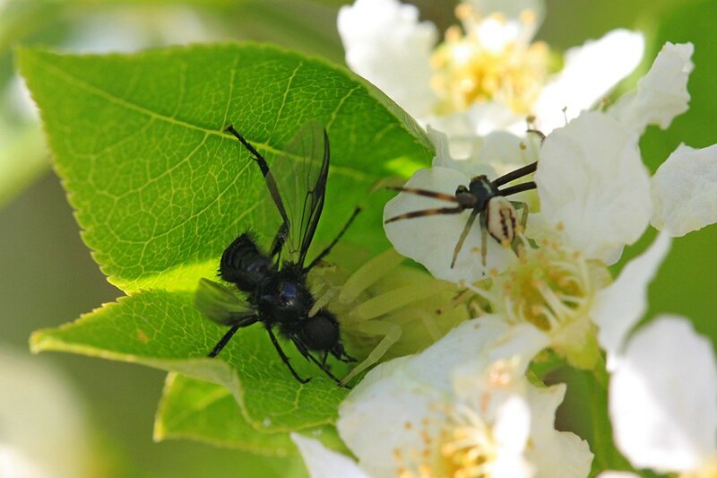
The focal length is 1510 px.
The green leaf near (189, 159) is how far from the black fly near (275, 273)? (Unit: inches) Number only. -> 0.3
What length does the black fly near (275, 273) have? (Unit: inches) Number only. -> 0.6
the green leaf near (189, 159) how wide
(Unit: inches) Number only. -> 0.5
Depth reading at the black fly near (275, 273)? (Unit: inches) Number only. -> 3.3
